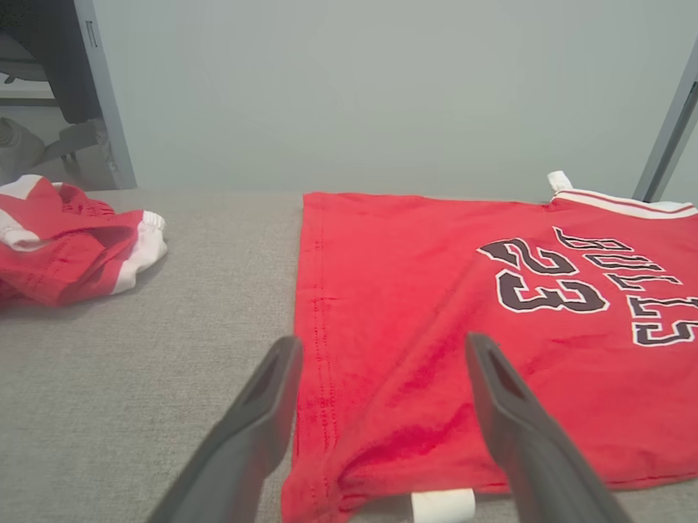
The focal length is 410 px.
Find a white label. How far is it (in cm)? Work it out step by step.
Position in the image: (436, 512)
Edges: (410, 516), (475, 511)
Size in the image = √((475 - 410)² + (516 - 511)²) = 65 px
Real size ≈ 2.6 cm
Depth = focal length × real size / size in the image = 410 × 2.6 / 65 = 16.4 cm
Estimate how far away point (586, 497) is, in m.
0.062
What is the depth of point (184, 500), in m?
0.061
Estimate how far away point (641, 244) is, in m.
0.370
